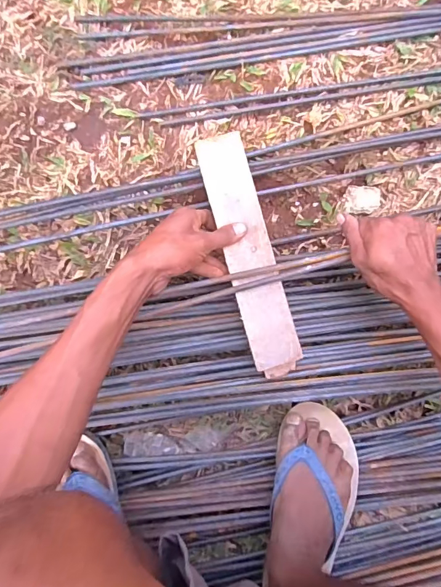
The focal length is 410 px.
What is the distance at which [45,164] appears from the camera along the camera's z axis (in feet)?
1.906

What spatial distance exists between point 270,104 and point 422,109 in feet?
0.695

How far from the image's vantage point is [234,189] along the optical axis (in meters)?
0.477

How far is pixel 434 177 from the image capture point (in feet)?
1.825

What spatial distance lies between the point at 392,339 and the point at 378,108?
317mm

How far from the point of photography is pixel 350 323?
1.687 ft

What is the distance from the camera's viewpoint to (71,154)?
22.83 inches

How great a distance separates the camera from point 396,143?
0.540 meters

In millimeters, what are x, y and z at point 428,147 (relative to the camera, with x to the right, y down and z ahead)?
(292, -204, 547)

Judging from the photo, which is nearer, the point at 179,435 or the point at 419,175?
the point at 419,175

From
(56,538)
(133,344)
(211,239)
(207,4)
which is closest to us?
(56,538)

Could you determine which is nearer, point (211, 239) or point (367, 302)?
point (211, 239)

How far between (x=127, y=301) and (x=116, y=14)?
0.446 metres

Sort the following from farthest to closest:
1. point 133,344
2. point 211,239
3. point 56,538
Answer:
point 133,344
point 211,239
point 56,538

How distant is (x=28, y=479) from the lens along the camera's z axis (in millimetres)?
336

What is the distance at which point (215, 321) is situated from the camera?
52.1 centimetres

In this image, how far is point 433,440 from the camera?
1.803 ft

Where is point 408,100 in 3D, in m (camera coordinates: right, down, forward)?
(0.261, -0.268, 0.541)

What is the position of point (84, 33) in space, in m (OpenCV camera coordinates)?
(-0.191, -0.368, 0.579)

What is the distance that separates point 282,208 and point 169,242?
0.682 feet

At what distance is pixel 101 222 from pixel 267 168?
234 mm

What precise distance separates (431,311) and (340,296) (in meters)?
0.131

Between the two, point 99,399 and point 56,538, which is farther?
point 99,399
